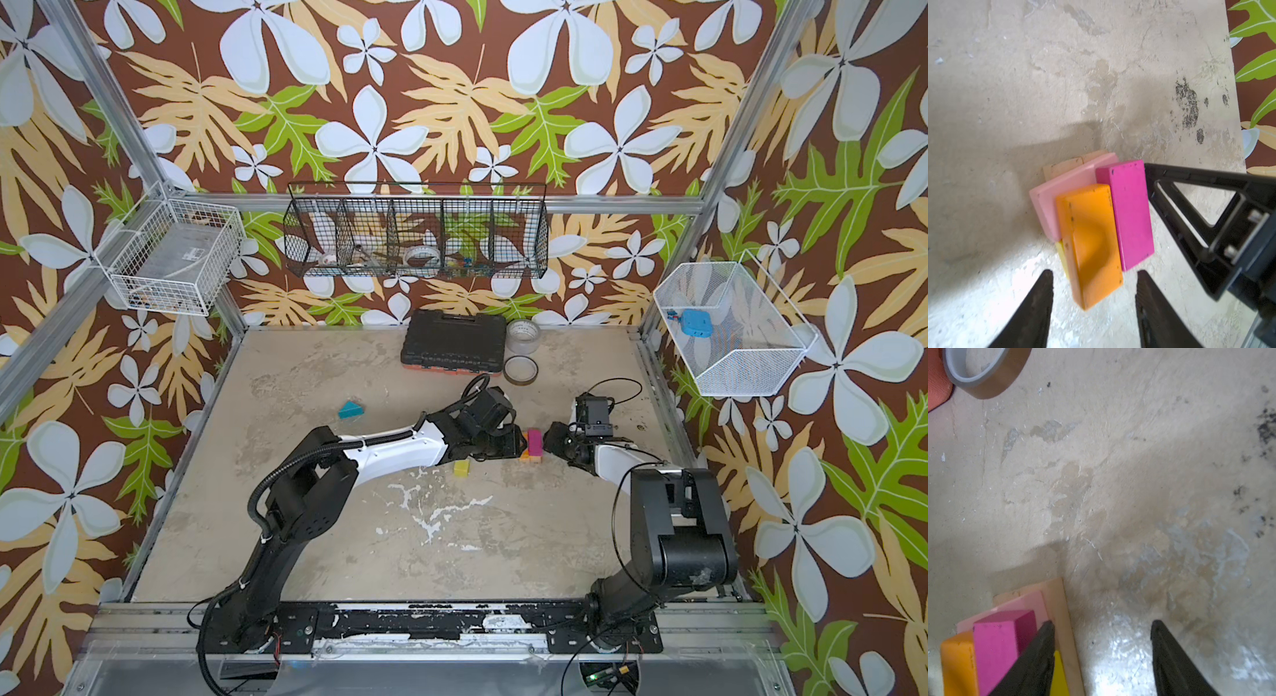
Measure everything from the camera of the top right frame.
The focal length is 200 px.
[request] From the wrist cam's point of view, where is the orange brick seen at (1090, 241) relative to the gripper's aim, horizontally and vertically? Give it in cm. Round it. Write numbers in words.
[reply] Zero centimetres left; one centimetre up
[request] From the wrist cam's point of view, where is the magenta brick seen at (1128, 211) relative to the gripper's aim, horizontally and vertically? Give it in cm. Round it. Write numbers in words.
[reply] Two centimetres right; one centimetre up
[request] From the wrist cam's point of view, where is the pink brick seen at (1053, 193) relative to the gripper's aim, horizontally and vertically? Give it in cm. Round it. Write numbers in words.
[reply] Two centimetres left; three centimetres up
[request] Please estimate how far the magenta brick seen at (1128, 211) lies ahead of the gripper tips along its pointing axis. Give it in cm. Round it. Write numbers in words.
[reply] Three centimetres
